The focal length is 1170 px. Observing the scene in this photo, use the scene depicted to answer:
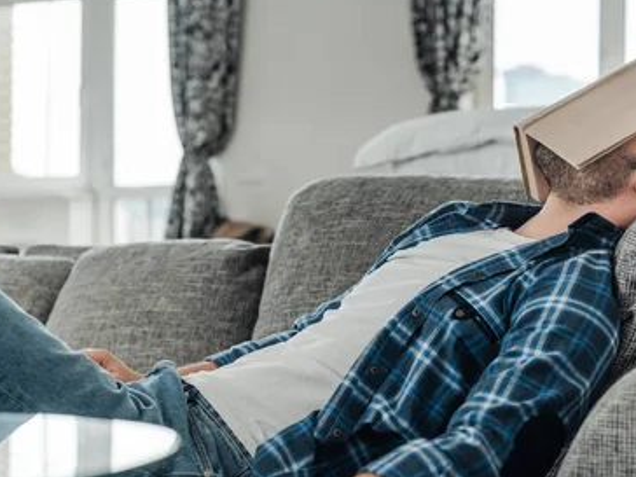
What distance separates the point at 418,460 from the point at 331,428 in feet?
0.67

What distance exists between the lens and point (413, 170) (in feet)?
11.6

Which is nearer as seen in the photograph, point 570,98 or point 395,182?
point 570,98

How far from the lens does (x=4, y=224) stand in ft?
20.3

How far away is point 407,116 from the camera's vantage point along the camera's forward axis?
504cm

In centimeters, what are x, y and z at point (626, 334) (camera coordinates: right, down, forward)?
(32, 10, 121)

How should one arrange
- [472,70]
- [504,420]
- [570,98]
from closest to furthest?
[504,420], [570,98], [472,70]

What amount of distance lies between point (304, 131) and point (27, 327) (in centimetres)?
418

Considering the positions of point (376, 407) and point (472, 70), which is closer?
point (376, 407)

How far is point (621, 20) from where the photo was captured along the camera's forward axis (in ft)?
16.1

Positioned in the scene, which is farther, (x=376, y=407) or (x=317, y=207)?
(x=317, y=207)

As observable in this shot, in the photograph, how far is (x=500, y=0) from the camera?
5.15m

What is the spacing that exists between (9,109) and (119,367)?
5.00 meters

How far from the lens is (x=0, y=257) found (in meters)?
2.25

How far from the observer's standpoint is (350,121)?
519 cm

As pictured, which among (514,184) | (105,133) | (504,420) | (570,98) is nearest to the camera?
(504,420)

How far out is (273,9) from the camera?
5.39m

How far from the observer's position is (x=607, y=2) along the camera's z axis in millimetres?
4924

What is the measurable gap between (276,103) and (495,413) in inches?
174

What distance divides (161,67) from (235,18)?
68 cm

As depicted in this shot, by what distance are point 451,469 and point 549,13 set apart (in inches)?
169

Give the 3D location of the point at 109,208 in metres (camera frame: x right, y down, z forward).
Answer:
(-1.07, -0.15, 6.03)

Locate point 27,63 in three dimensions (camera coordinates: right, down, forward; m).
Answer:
(-1.54, -0.93, 6.24)
